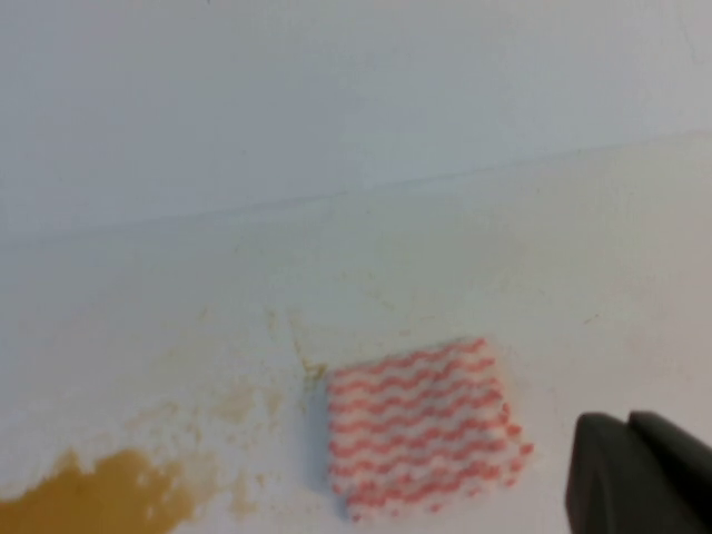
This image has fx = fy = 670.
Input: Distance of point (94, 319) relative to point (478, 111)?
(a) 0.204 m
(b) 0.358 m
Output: b
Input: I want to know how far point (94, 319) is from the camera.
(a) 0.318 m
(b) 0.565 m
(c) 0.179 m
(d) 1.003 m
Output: b
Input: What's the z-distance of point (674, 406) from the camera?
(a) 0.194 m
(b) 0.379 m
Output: b
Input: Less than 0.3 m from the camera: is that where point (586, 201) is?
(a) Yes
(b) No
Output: b
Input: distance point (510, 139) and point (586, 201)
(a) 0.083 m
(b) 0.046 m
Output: a
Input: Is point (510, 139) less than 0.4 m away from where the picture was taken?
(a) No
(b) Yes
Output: a
